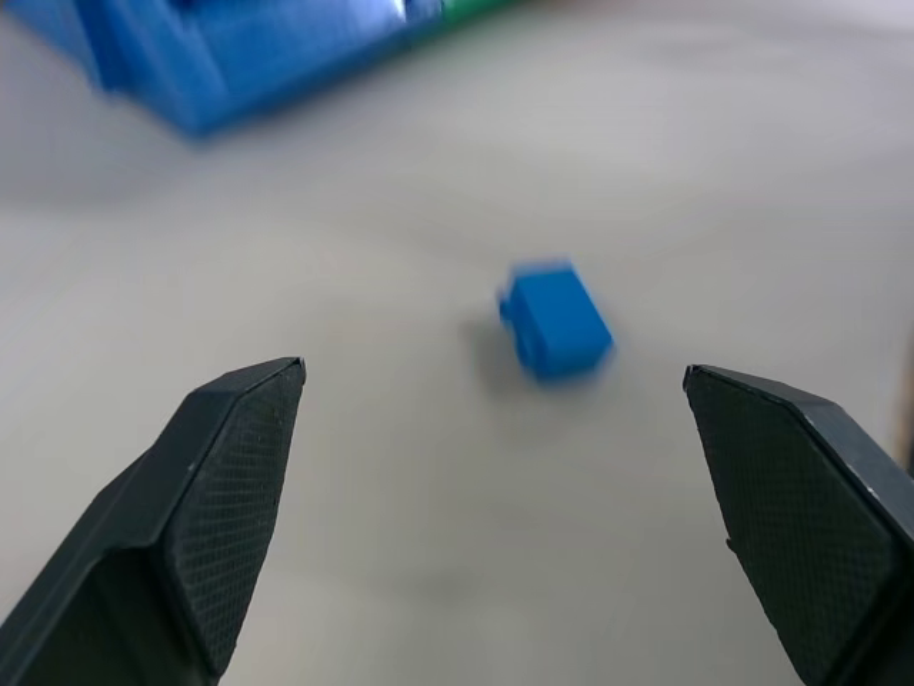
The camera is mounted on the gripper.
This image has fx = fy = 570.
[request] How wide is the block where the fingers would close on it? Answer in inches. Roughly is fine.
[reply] 1
